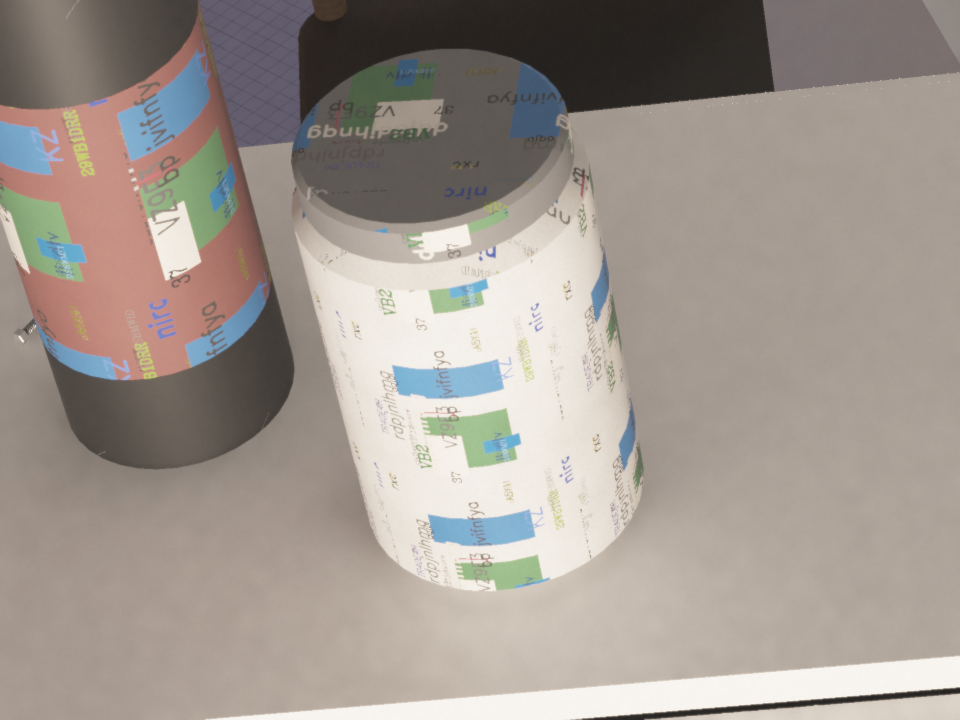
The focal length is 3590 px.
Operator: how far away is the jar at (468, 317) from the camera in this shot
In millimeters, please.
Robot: 996
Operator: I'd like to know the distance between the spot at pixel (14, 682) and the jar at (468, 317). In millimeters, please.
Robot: 196
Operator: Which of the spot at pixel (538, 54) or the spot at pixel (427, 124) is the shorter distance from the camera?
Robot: spot at pixel (427, 124)
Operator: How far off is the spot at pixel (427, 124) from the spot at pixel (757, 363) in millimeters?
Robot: 175
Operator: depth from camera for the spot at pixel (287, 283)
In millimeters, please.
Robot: 1196
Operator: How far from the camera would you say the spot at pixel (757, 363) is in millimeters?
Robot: 1133
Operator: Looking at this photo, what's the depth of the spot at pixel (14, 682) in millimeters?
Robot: 1084
